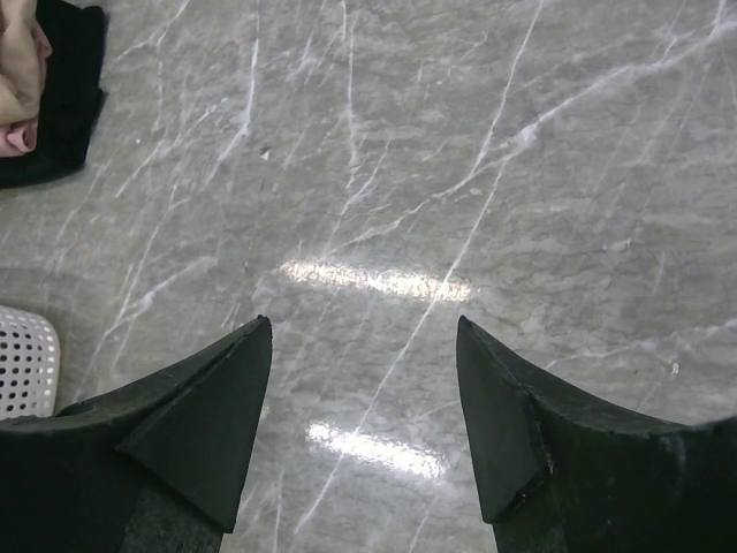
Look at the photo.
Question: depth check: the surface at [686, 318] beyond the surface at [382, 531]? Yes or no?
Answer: No

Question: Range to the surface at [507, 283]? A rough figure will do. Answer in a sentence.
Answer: The distance between the camera and the surface at [507, 283] comes out to 32 cm.

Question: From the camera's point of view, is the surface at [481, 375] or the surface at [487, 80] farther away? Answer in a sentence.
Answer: Of the surface at [487, 80] and the surface at [481, 375], the camera is farther from the surface at [487, 80].

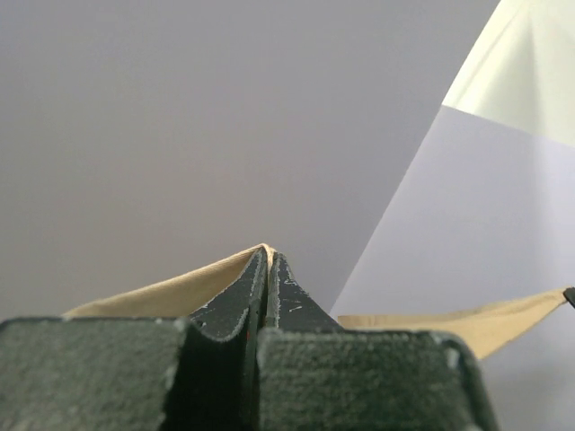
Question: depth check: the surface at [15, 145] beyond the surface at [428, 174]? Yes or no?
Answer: No

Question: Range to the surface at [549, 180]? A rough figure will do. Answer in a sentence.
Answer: The distance between the camera and the surface at [549, 180] comes out to 72 cm.

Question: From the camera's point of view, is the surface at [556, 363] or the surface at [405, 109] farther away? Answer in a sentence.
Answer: Of the surface at [405, 109] and the surface at [556, 363], the camera is farther from the surface at [405, 109].

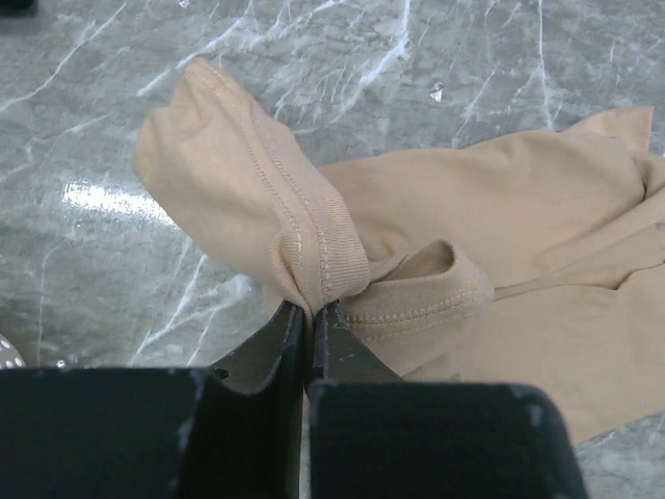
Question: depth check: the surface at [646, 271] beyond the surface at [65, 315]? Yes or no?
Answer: Yes

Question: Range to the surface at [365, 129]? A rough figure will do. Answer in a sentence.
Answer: The distance between the camera and the surface at [365, 129] comes out to 27 cm.

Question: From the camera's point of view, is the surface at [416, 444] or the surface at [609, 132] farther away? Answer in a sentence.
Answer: Of the surface at [609, 132] and the surface at [416, 444], the camera is farther from the surface at [609, 132].

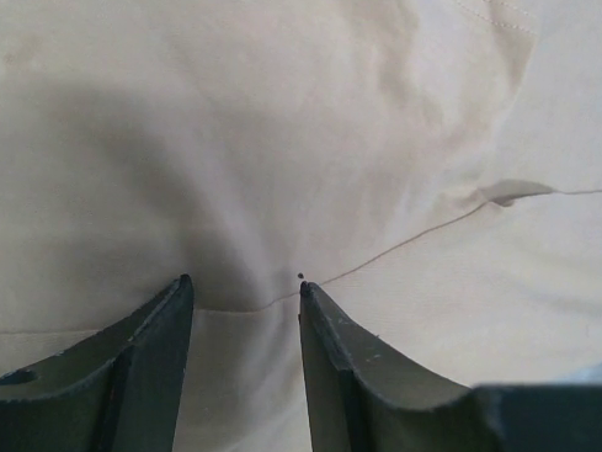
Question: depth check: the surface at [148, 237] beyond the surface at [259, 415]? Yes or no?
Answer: No

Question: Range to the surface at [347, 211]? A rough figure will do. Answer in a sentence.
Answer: The distance between the camera and the surface at [347, 211] comes out to 18 cm.

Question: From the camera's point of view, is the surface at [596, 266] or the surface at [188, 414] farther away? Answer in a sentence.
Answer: Of the surface at [188, 414] and the surface at [596, 266], the camera is farther from the surface at [596, 266].

